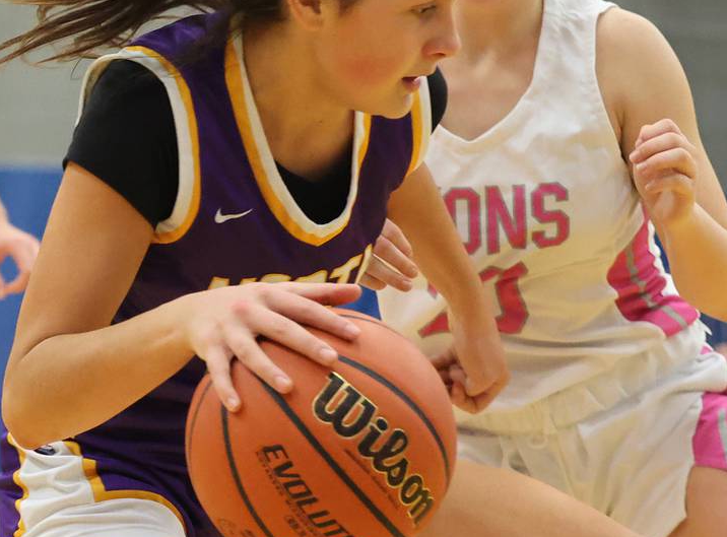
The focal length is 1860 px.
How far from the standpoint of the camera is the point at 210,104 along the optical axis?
229 centimetres

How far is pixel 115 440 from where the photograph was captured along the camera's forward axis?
7.89 ft

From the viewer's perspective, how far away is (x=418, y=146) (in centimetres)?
254

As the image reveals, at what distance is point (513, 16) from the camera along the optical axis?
2959 mm

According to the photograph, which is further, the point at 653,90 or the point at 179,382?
the point at 653,90

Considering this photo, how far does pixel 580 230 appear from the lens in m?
2.82

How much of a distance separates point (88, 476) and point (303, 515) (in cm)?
40

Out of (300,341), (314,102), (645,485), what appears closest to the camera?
(300,341)

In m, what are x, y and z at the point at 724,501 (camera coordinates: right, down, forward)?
(0.52, 0.33, 2.71)

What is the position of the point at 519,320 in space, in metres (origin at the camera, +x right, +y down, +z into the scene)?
(0.24, 0.08, 2.90)

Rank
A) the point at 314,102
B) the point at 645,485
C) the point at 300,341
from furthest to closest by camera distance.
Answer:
1. the point at 645,485
2. the point at 314,102
3. the point at 300,341

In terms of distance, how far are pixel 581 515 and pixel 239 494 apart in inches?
22.6

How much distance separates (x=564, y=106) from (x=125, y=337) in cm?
104

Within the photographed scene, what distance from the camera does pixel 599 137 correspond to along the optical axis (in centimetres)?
285

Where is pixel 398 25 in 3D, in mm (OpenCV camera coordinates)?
(43, -296, 2263)

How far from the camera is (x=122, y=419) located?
241 cm

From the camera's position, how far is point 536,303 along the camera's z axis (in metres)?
2.89

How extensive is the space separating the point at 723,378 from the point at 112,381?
118 centimetres

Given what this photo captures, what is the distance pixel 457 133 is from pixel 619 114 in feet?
0.83

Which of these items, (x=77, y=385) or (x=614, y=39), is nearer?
(x=77, y=385)

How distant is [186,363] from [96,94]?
35 cm

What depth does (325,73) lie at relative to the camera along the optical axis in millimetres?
2327
